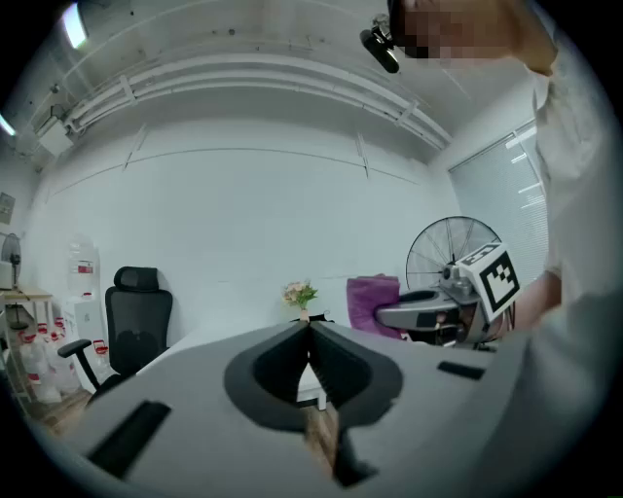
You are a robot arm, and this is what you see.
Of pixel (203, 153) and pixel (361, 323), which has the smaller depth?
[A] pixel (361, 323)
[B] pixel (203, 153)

[A]

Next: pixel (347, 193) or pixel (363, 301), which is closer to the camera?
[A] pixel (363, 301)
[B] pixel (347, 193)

[A]

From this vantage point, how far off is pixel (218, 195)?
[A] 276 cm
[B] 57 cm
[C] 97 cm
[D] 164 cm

[C]

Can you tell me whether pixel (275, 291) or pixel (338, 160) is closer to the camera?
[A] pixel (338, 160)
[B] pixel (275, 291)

[B]

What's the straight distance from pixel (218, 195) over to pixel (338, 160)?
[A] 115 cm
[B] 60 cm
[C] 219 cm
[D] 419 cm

[A]

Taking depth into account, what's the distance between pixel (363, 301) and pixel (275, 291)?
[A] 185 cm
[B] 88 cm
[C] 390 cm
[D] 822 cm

[B]

